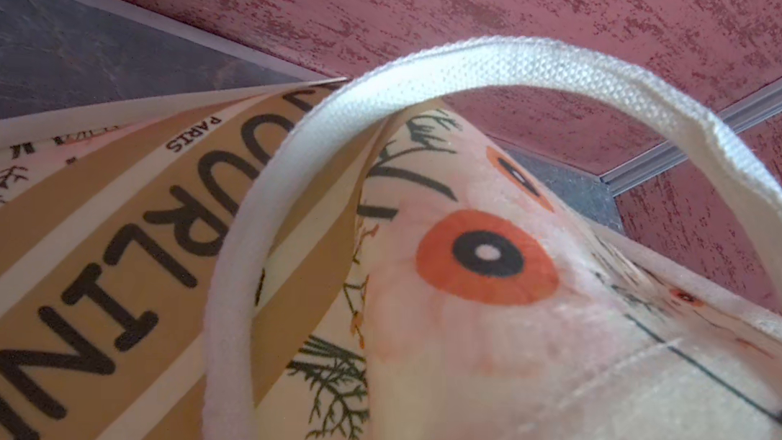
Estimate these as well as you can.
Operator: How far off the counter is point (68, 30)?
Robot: about 0.0 cm
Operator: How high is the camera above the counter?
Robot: about 31.2 cm
